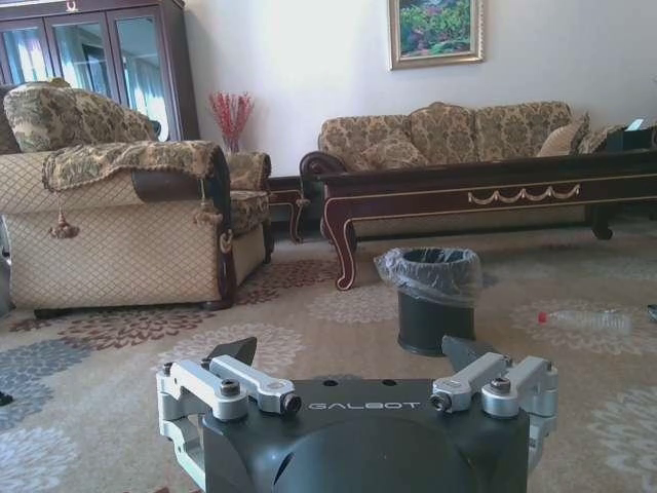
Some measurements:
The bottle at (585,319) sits 1.212 m from the camera.
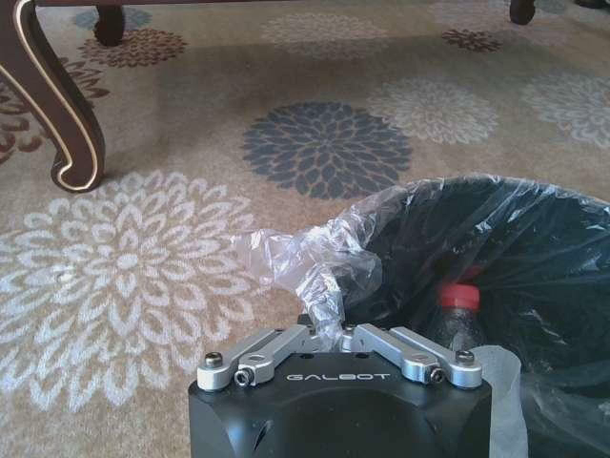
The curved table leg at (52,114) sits 0.583 m from the camera.
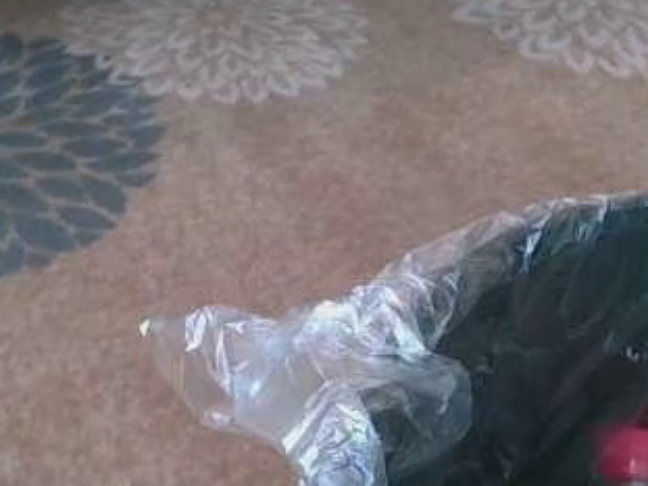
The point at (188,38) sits 0.904 m from the camera.
